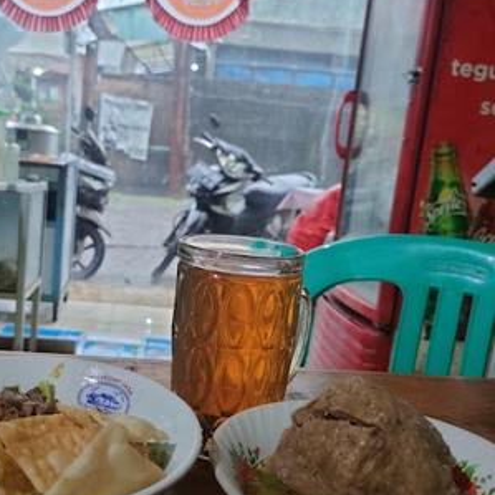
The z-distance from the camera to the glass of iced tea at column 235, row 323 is 68.8 cm.
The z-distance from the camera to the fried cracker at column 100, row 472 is 55.1 cm.
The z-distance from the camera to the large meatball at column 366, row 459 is 58.4 cm.
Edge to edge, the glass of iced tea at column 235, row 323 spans 9.4 cm.
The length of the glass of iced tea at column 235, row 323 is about 14.1 cm.
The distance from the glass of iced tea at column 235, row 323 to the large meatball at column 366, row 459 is 14.6 cm.
